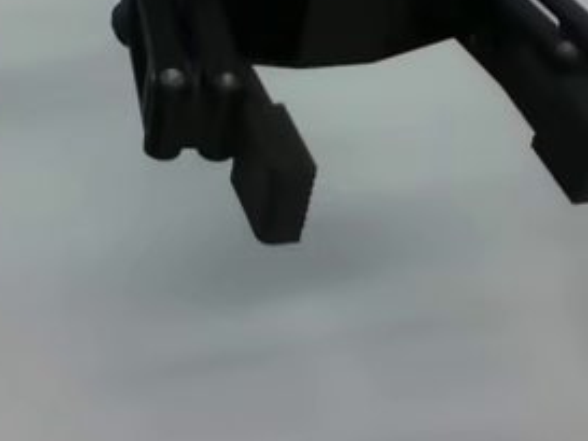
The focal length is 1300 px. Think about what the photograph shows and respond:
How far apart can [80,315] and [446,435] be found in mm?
132

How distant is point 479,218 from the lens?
19.42 inches

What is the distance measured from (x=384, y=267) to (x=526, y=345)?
61 mm

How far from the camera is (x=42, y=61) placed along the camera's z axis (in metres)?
0.615

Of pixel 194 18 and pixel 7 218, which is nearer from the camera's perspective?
pixel 194 18

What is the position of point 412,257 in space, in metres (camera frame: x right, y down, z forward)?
(0.042, 0.013, 0.470)

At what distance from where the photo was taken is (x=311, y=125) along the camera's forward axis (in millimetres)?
557

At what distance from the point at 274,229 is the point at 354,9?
0.058 meters

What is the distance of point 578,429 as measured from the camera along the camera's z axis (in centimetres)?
39.4

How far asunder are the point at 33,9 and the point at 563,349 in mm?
361

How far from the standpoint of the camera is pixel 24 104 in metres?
0.576

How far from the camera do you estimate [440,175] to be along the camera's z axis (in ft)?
1.709

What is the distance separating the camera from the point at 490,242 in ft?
1.569

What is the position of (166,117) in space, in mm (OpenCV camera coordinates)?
(-24, -19, 243)

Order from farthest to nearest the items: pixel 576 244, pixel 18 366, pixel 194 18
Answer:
pixel 576 244 → pixel 18 366 → pixel 194 18

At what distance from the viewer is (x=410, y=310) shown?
1.453 ft

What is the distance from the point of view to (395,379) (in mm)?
414

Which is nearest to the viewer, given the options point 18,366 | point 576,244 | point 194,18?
point 194,18

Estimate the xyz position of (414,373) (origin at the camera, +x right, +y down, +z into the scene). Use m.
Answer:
(0.038, 0.048, 0.416)

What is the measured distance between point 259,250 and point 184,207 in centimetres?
4.4

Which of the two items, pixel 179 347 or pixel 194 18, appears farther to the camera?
pixel 179 347

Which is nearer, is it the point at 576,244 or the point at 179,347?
the point at 179,347
